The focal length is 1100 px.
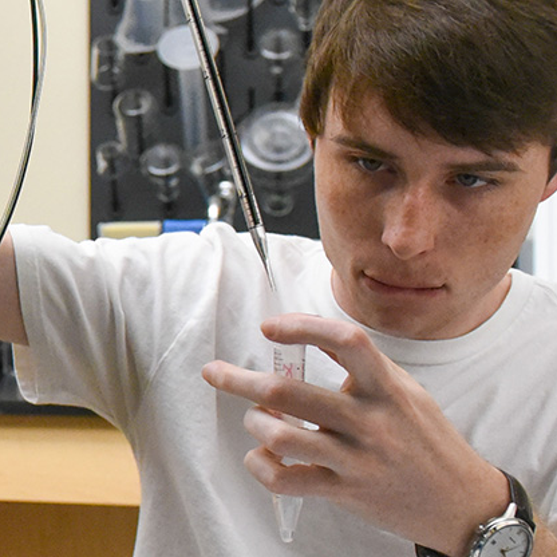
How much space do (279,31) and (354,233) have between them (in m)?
1.59

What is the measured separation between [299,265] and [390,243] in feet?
0.95

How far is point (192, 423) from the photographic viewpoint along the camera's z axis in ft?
3.66

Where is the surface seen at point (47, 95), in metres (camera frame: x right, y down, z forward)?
(-0.56, -0.44, 2.69)

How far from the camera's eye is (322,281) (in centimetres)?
120

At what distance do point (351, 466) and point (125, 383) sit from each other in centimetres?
45

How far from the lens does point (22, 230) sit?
113 centimetres

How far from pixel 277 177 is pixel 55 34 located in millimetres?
685

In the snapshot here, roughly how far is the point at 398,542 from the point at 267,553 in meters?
0.13

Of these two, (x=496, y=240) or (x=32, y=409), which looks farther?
(x=32, y=409)

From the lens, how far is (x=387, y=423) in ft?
2.55

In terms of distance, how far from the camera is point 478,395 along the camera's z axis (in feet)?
3.61

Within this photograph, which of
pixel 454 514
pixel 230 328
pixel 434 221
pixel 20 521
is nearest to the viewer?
pixel 454 514

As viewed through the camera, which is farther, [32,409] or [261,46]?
[261,46]

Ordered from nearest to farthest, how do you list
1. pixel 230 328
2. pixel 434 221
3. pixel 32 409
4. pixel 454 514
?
pixel 454 514
pixel 434 221
pixel 230 328
pixel 32 409

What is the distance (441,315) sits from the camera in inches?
42.2

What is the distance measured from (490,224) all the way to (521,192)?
0.15 ft

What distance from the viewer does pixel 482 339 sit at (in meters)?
1.12

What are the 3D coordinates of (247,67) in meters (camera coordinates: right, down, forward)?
(-0.07, -0.48, 2.56)

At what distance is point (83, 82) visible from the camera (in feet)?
8.74

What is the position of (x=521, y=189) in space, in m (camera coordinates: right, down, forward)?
(0.23, -0.08, 1.03)

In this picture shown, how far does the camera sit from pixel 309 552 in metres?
1.06

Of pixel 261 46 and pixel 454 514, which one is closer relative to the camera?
pixel 454 514
